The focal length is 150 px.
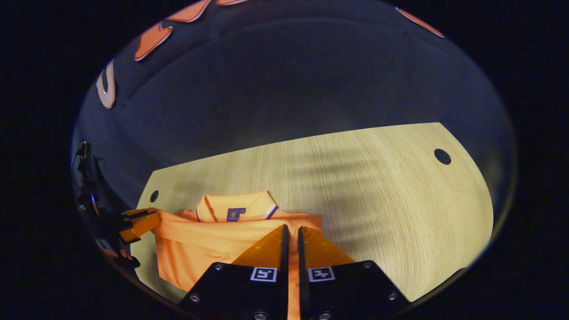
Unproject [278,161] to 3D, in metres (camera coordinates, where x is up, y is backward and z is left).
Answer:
(-0.005, -0.327, 0.013)

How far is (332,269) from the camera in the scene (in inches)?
2.36

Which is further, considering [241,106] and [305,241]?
[241,106]

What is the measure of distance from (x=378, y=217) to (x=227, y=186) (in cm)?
30.3

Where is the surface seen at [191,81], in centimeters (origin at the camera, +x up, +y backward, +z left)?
(17.1, -20.4, 17.8)

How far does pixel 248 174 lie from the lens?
0.321 m

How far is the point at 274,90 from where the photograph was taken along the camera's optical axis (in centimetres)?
24.2

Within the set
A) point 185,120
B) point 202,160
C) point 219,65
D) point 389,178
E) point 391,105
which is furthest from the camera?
point 202,160

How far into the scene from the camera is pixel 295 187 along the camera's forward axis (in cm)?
26.7

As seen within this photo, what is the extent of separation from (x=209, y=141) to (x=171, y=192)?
0.217 m

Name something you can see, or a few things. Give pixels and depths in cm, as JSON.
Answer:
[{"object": "table", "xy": [387, 203], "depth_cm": 19.1}, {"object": "collar", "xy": [235, 209], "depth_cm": 25.7}, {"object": "shirt", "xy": [209, 240], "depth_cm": 20.0}]

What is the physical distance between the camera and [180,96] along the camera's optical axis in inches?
8.97

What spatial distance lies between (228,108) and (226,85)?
0.058 m

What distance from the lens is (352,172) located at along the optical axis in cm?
25.7

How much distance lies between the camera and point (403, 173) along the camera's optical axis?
0.216m

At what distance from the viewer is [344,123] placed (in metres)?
0.312

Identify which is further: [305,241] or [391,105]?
[391,105]

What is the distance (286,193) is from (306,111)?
185mm
